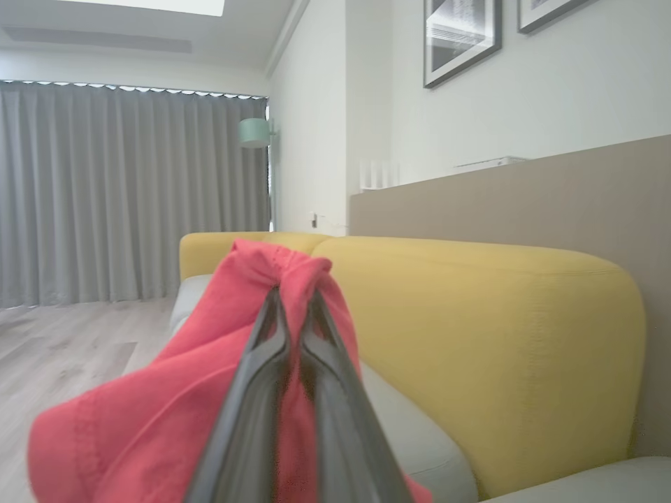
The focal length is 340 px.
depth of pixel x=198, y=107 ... 337.3 cm
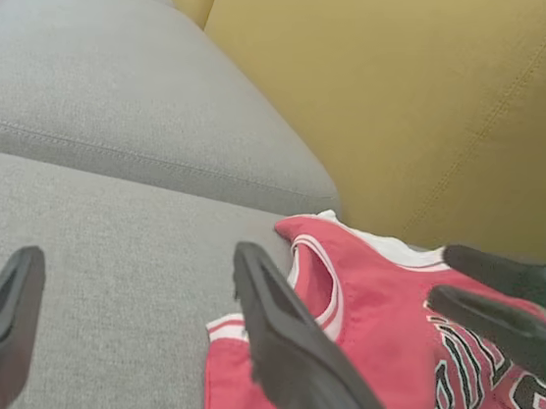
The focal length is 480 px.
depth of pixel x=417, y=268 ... 45.2 cm
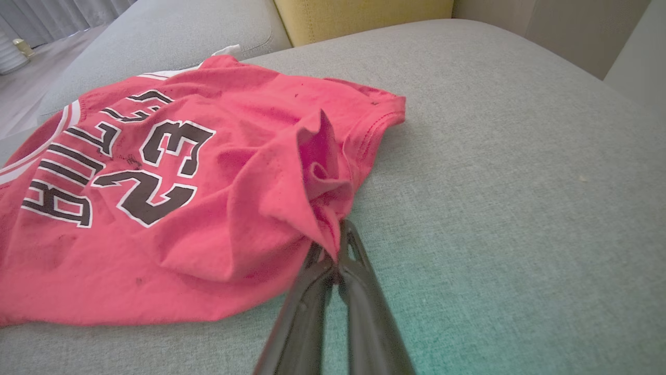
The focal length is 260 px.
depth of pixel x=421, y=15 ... 46.5 cm
